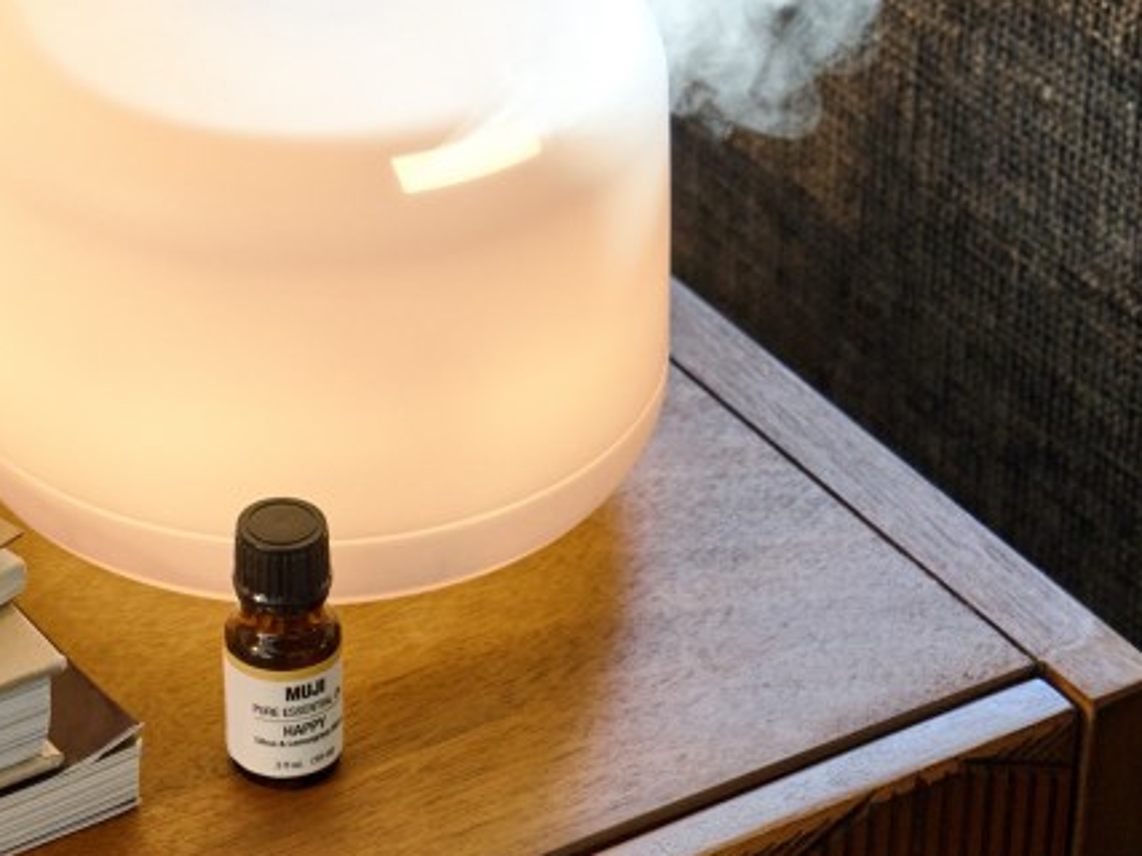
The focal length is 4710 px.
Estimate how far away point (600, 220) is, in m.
1.023
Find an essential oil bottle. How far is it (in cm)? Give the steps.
Position in the image: (282, 648)
Edges: (282, 498), (284, 785)
Size in pixels = sqrt((284 - 282)^2 + (785 - 498)^2) = 287 px
Actual size: about 6.2 cm
Distance = focal length * actual size / size in pixels = 4710 * 6.2 / 287 = 101.7 cm
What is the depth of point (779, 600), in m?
1.074
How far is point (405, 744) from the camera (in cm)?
104.4
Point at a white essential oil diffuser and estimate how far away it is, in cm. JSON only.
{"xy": [300, 218], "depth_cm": 99.7}
